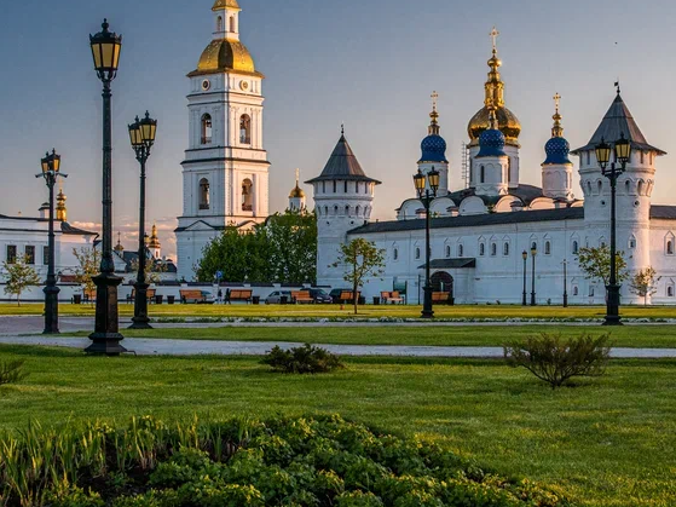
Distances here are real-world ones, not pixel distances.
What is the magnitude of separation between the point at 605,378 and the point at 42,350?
32.1ft

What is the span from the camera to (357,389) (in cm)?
1291

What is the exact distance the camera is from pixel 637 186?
7973cm

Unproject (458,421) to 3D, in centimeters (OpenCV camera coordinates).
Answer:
(107, 150, 1028)

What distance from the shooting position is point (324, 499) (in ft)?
22.9

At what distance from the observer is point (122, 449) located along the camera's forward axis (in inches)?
304

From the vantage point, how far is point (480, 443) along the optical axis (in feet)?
29.6

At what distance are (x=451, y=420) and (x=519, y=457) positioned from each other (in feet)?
6.55

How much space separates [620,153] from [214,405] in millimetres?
25264

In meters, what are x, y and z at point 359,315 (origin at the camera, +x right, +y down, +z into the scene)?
(0.82, 2.32, 43.45)

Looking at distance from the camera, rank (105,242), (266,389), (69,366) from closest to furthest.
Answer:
(266,389) → (69,366) → (105,242)

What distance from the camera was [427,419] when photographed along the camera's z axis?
1042cm

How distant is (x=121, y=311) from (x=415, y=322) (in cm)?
1811

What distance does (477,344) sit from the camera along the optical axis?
21.5 metres

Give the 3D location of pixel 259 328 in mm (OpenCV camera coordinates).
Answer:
(-1941, 1867, 28799)

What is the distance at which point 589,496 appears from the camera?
7.10 meters

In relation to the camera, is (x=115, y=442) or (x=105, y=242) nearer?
(x=115, y=442)

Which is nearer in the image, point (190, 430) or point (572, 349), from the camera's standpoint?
point (190, 430)

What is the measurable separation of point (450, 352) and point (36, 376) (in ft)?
23.6

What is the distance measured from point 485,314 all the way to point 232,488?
40224mm

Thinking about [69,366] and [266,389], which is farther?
[69,366]

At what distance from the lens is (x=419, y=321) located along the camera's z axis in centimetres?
3565

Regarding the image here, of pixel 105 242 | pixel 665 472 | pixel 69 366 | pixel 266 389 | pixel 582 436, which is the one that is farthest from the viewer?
pixel 105 242
